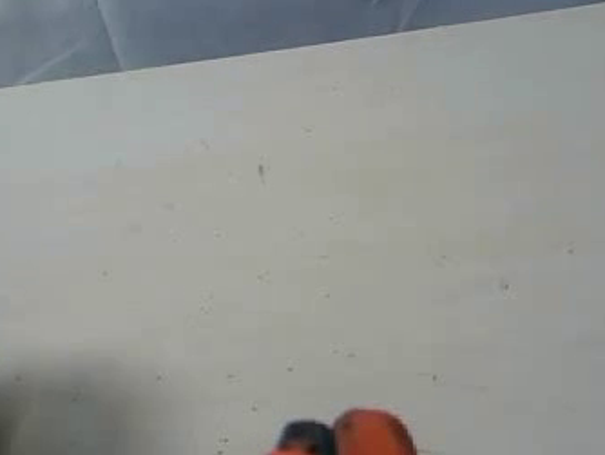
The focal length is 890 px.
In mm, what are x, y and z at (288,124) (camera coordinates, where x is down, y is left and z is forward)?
(-67, 9, 577)

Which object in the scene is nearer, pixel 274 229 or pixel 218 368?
pixel 218 368

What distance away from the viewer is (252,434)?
1.174 ft

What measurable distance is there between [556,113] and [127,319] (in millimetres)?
280

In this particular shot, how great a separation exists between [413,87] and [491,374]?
0.276m

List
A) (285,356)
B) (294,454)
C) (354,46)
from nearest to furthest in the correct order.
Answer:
(294,454)
(285,356)
(354,46)

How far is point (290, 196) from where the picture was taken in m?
0.504

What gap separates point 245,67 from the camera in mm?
662

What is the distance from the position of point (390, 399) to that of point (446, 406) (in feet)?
0.076

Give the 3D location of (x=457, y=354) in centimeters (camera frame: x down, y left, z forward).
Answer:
(5.4, -6.6, 37.6)

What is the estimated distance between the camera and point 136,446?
36.3cm

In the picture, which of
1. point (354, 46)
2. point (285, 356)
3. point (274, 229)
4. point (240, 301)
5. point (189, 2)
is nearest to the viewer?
point (285, 356)

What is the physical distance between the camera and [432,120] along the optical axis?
21.68 inches

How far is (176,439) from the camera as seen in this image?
36.3 centimetres

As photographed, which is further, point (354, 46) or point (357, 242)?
point (354, 46)

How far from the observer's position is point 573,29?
628 mm

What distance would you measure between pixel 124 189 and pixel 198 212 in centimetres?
6.2

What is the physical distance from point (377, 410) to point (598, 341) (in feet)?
0.320

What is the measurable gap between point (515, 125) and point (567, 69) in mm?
79

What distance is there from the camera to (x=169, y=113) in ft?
2.031

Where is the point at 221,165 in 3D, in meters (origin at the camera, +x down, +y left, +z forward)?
(-0.038, 0.049, 0.546)

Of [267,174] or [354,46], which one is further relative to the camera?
[354,46]

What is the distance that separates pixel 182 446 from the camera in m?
0.359
